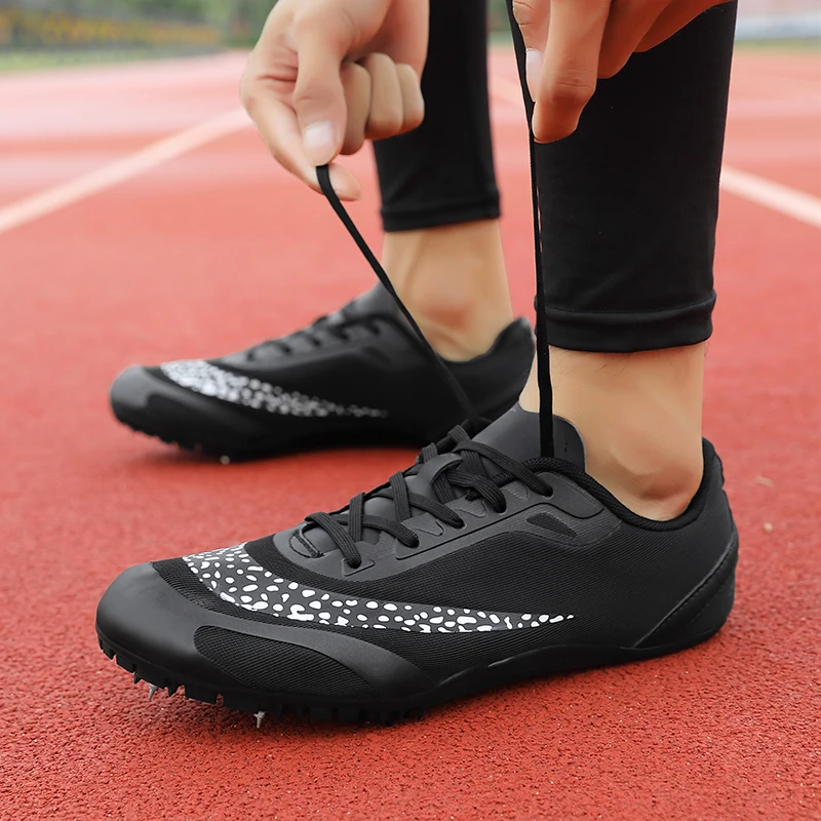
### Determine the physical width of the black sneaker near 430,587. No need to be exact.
My estimate is 4 inches.

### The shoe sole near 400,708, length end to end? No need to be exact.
It's about 10 inches long.

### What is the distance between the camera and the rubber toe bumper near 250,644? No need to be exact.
The camera is 28 inches from the rubber toe bumper near 250,644.

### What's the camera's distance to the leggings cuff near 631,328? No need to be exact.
It's about 29 inches away.

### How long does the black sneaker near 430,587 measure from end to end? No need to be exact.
My estimate is 10 inches.

